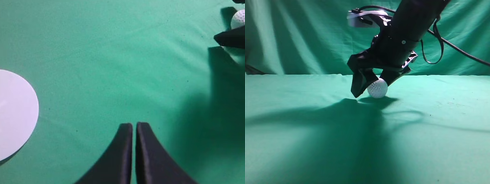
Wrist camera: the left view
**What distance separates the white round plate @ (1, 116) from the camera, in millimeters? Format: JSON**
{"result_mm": 297}

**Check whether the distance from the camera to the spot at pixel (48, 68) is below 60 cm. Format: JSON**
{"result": true}

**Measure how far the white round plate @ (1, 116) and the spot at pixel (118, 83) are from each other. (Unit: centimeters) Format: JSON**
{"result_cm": 14.8}

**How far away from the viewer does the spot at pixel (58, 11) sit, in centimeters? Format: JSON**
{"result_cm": 35.5}

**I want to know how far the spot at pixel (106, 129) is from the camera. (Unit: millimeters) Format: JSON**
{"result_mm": 296}

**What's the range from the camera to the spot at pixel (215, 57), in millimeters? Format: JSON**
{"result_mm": 323}

